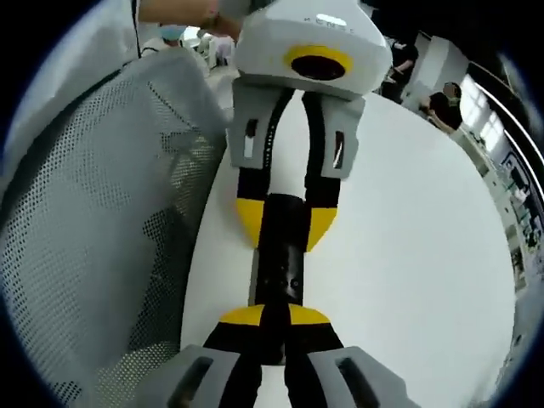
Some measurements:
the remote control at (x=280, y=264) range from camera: 15 centimetres
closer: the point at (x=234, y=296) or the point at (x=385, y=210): the point at (x=234, y=296)
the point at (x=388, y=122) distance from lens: 36 centimetres
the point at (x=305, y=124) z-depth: 28 centimetres
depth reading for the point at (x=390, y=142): 30 centimetres
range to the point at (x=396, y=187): 23 centimetres
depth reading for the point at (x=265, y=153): 13 centimetres
